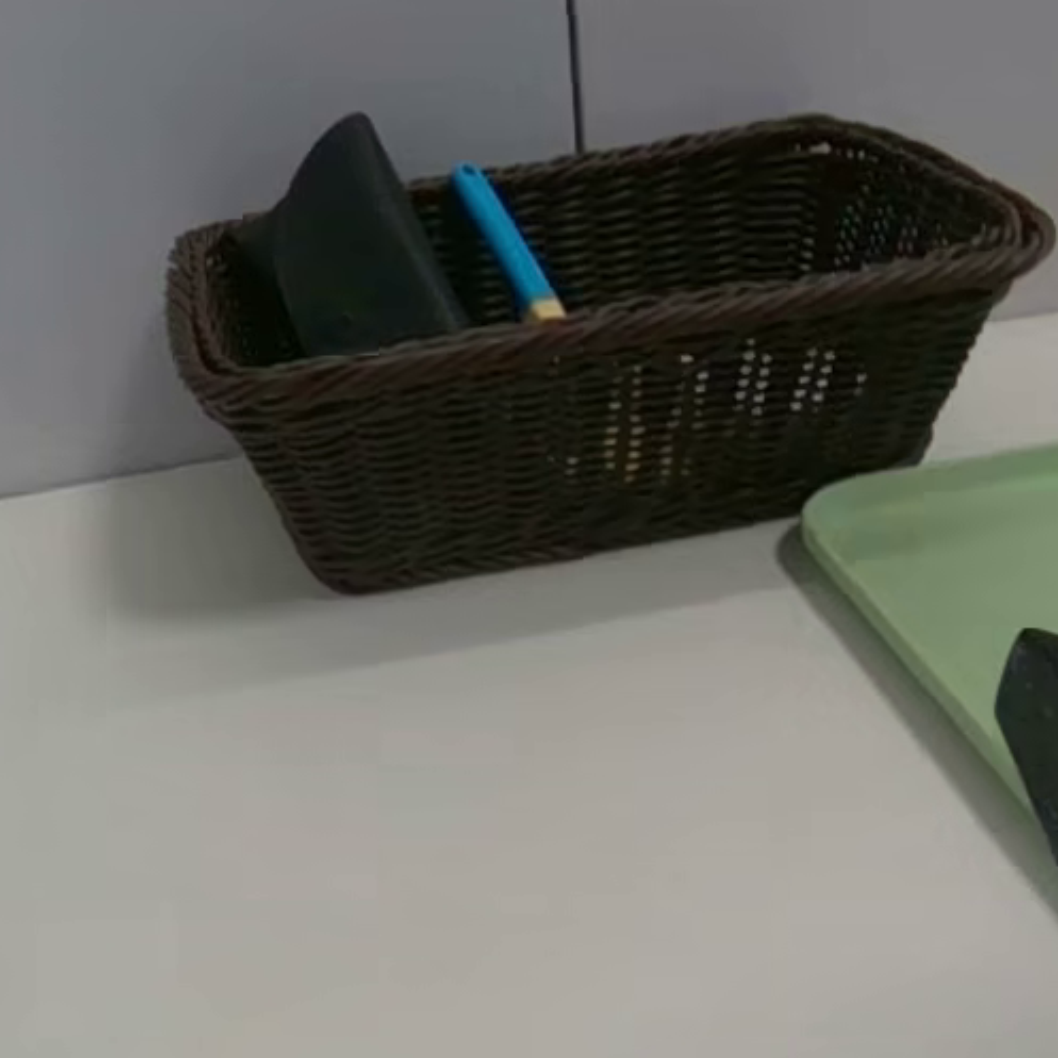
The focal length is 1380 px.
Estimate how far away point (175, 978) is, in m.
0.361
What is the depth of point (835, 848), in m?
0.361
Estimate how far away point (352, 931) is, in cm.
36.5
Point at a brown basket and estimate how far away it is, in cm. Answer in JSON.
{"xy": [809, 226], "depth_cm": 58.8}
